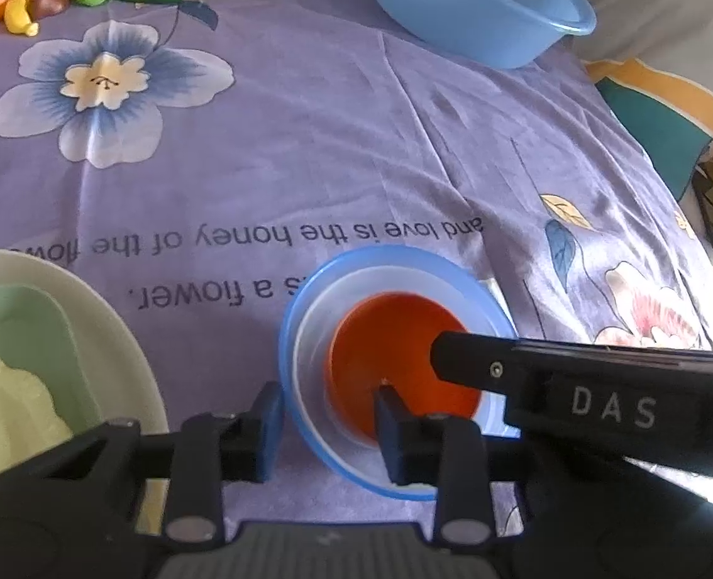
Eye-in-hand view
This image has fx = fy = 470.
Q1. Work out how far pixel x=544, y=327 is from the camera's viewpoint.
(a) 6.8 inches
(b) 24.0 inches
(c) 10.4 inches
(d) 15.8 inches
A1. c

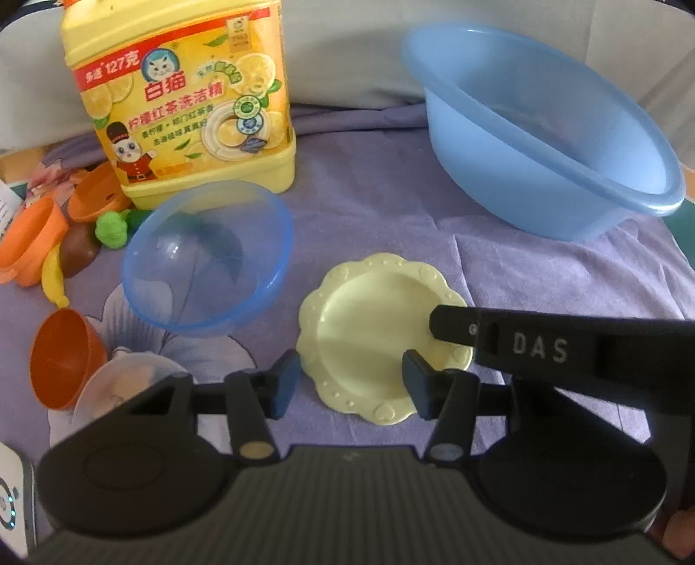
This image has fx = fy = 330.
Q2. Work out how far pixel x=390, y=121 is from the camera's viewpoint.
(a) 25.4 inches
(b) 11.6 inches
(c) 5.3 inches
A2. b

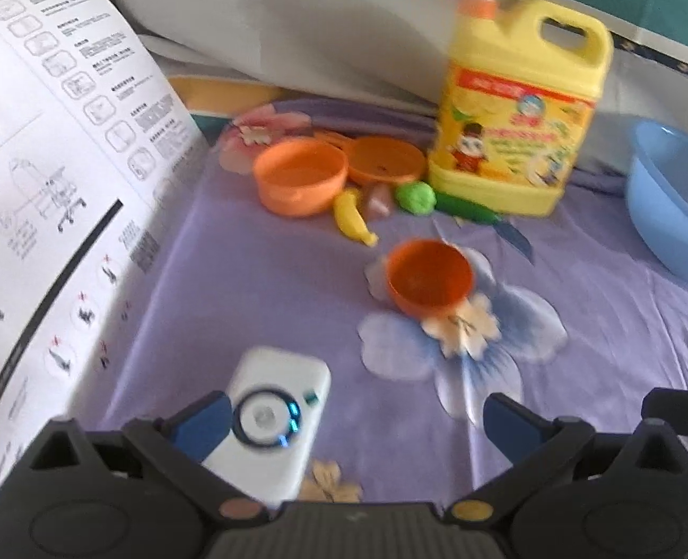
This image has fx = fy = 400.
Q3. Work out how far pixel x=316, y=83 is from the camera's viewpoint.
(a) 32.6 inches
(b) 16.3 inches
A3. b

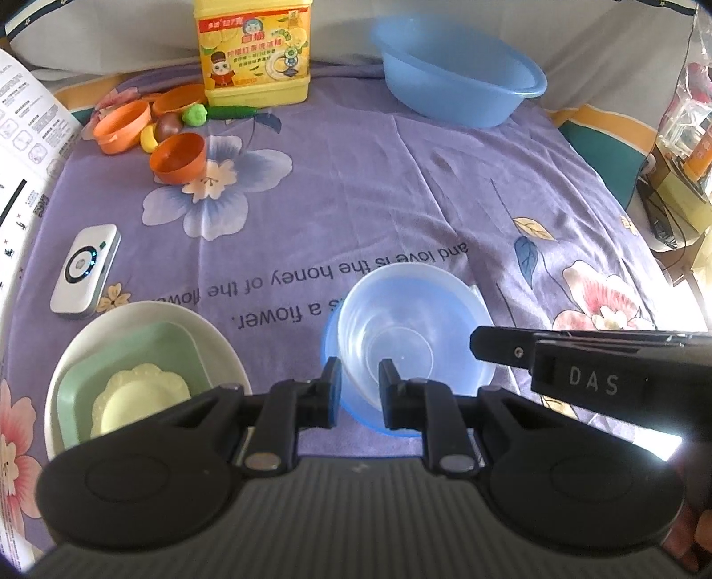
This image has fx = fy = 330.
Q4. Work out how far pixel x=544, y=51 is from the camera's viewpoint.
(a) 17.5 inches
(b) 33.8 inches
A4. a

